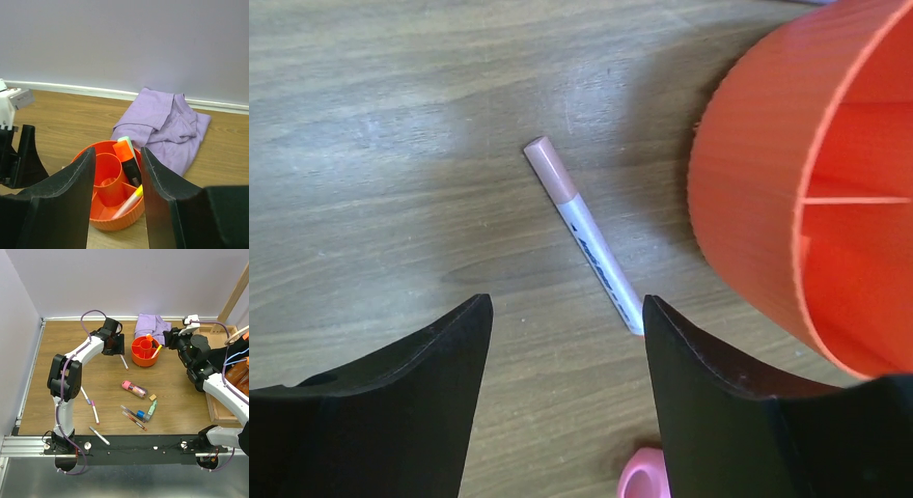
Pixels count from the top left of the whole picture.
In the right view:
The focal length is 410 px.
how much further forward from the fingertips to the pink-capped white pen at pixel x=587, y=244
About 5.1 cm.
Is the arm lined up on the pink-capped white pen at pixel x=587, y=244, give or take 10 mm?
no
